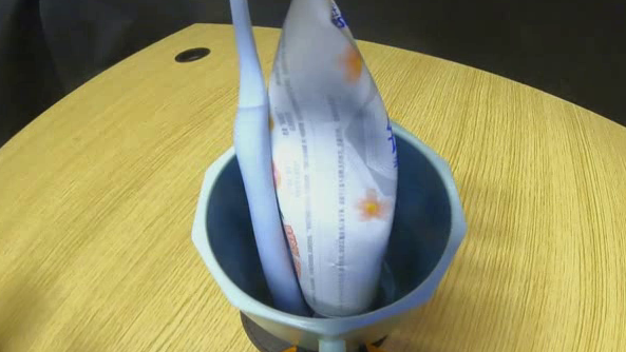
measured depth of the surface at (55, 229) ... 0.232 m.
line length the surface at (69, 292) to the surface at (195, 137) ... 0.193 m.
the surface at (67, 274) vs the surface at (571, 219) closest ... The surface at (67, 274).
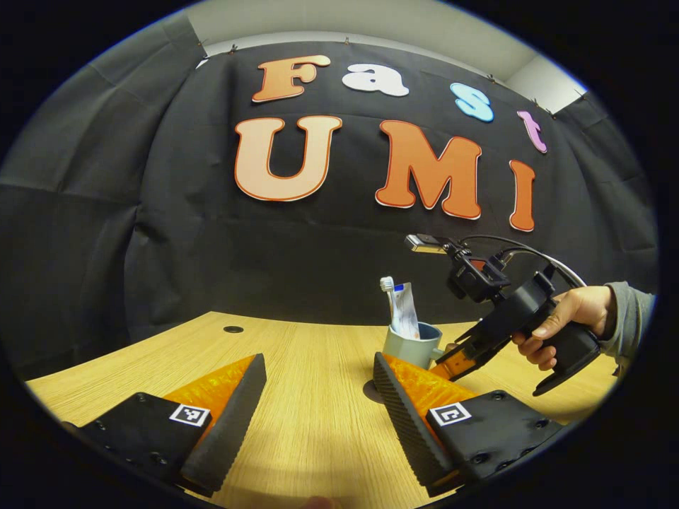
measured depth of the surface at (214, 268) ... 0.613 m.
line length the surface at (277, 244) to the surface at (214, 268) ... 0.219 m.
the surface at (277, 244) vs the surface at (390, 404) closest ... The surface at (390, 404).
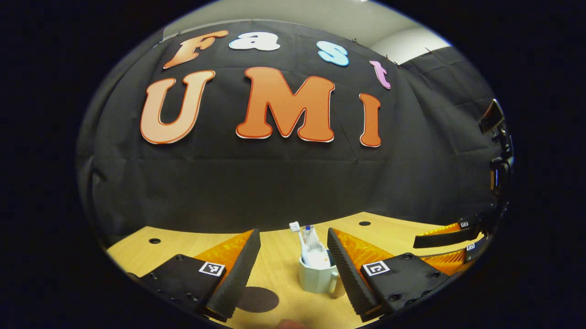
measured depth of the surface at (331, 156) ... 0.597 m.
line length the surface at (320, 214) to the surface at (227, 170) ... 0.436 m.
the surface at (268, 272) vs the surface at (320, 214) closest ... The surface at (268, 272).
